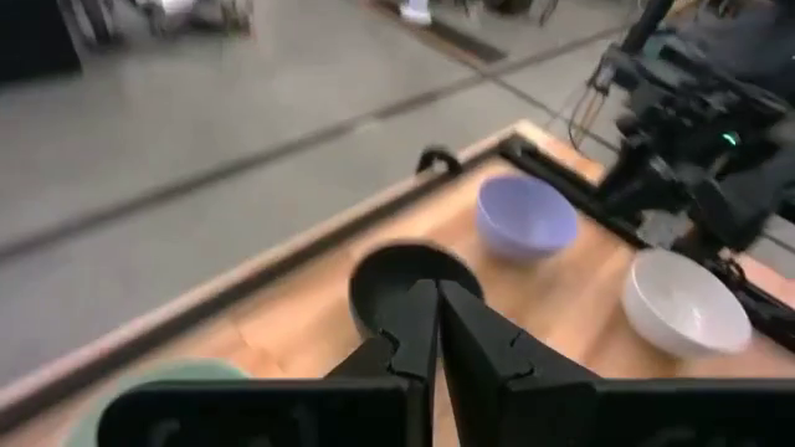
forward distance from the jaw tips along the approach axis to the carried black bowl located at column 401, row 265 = 34.1cm
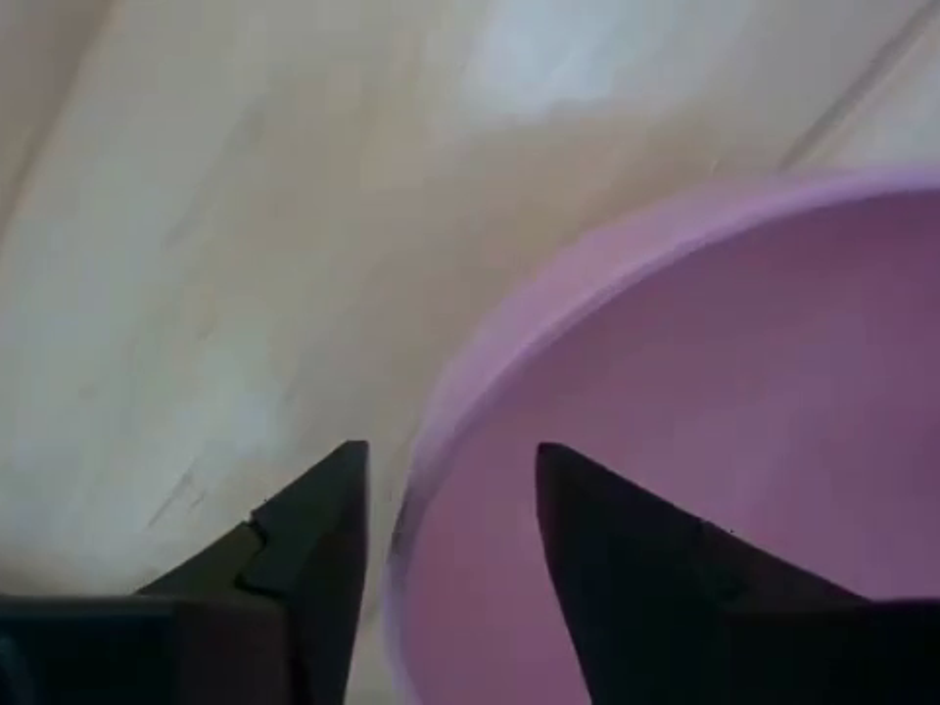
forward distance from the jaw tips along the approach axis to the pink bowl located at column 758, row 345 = 3.6cm
